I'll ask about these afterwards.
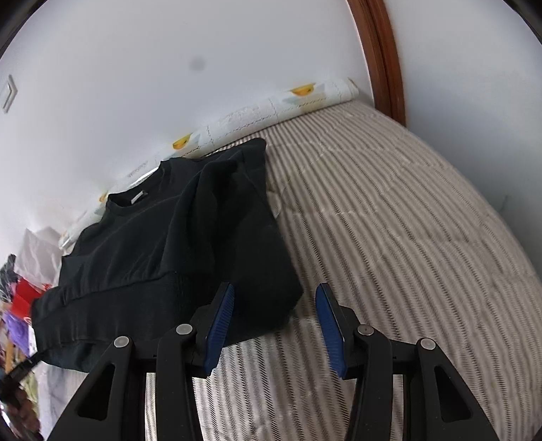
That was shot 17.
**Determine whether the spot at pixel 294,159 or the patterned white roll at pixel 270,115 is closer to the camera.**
The spot at pixel 294,159.

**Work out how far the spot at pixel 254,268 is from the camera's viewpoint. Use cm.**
15.8 centimeters.

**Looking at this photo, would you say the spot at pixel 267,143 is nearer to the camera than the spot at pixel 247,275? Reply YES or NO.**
NO.

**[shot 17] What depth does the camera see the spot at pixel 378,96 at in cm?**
37.8 centimeters.

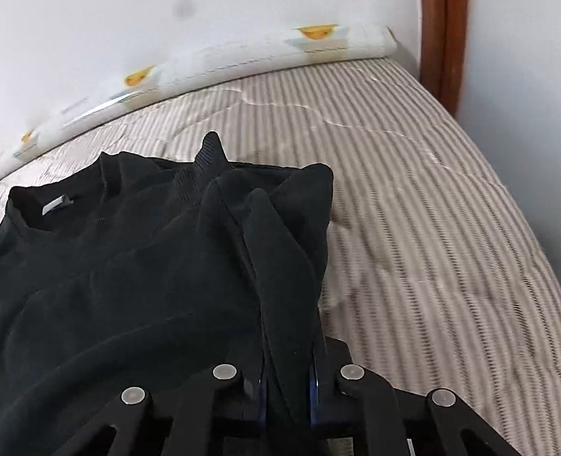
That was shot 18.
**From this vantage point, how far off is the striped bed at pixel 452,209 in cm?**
16.7 centimeters.

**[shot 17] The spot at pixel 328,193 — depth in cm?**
20.8 centimeters.

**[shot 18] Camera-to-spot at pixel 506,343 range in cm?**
10.8 centimeters.

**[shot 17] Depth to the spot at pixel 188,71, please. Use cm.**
32.3 centimeters.

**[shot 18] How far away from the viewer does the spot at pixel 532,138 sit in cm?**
25.1 centimeters.

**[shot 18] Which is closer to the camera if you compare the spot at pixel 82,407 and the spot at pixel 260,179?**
The spot at pixel 82,407.

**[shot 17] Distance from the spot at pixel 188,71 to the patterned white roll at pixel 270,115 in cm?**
18.5 centimeters.

